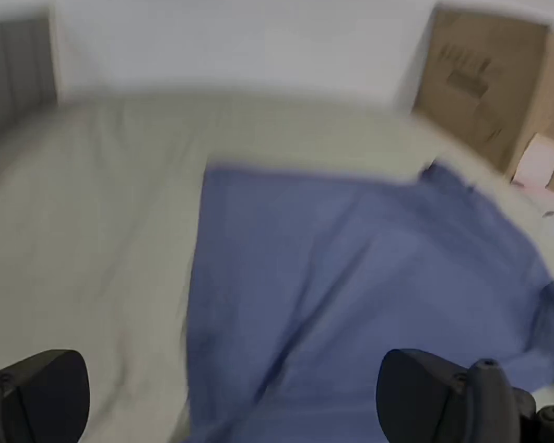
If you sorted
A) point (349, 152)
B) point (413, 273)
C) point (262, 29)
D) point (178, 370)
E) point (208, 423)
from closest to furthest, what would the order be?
point (208, 423)
point (178, 370)
point (413, 273)
point (349, 152)
point (262, 29)

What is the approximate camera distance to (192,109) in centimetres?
73.1

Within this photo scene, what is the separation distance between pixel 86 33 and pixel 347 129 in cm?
100.2

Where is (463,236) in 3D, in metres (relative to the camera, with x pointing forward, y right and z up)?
(0.443, 0.316, -0.025)

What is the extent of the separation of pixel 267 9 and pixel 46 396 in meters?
1.17

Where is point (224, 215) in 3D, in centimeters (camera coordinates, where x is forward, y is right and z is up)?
(39.6, -7.0, 0.8)

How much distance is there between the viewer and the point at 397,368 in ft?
0.29

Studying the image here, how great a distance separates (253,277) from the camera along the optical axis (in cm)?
31.6

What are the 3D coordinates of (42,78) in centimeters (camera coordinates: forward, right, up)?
(72.9, -79.4, 50.9)

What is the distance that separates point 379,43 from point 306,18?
1.049 feet

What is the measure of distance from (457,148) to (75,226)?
1052 mm

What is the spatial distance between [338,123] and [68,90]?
1008mm

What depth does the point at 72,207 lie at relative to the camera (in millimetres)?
361

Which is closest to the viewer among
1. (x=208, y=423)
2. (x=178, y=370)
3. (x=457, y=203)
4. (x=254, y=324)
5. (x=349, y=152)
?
(x=208, y=423)

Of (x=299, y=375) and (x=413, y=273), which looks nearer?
(x=299, y=375)

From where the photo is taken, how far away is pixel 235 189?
44.6 centimetres

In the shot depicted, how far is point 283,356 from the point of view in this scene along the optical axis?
250 mm

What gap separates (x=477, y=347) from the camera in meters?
0.27

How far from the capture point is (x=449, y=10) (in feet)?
2.85

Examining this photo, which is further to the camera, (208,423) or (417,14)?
(417,14)

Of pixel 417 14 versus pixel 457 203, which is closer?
pixel 457 203

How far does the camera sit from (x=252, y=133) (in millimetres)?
642

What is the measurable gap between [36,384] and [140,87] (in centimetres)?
106.5
